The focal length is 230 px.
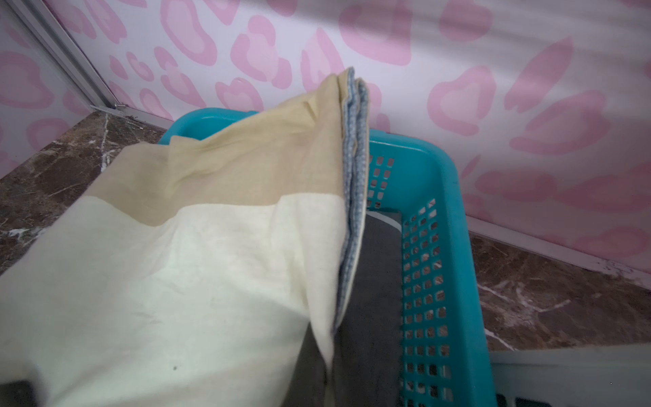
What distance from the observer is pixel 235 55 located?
0.879ft

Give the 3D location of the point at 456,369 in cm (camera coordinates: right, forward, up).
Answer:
(7.8, 13.1, -8.9)

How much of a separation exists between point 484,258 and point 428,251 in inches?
5.29

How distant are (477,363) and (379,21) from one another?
0.799 ft

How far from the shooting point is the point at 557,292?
0.830 feet

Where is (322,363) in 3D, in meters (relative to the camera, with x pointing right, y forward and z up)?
(0.000, 0.073, -0.047)

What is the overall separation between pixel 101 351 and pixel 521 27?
0.318 metres

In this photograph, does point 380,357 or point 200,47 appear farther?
point 200,47

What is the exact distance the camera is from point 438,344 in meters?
0.150

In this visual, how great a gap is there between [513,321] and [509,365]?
0.129m

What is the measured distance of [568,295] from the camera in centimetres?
25.2

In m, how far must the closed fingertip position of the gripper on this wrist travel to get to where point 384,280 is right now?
0.131

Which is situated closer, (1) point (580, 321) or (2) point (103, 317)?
(2) point (103, 317)

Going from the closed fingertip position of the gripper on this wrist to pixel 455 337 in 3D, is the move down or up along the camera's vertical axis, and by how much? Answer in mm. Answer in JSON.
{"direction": "down", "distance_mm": 25}

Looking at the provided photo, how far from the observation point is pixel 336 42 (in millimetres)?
222

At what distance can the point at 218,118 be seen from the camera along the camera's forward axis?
0.227 m

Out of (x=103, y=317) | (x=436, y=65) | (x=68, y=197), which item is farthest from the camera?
(x=68, y=197)

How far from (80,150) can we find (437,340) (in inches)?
19.80

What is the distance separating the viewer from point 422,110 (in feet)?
0.786

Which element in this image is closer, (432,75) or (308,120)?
(308,120)

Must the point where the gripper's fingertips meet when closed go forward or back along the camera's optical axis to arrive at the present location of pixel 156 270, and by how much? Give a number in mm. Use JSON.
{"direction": "forward", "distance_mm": 23}

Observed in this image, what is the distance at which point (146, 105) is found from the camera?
1.307 ft

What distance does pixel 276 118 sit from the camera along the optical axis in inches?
6.17

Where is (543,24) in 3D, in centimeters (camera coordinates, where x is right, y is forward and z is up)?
(16.2, 16.7, 12.3)

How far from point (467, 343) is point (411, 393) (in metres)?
0.064

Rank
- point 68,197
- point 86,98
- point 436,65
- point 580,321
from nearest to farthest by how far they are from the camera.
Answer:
1. point 436,65
2. point 580,321
3. point 68,197
4. point 86,98

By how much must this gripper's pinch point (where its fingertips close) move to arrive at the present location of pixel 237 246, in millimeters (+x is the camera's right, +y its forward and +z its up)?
(-44, 22, 31)
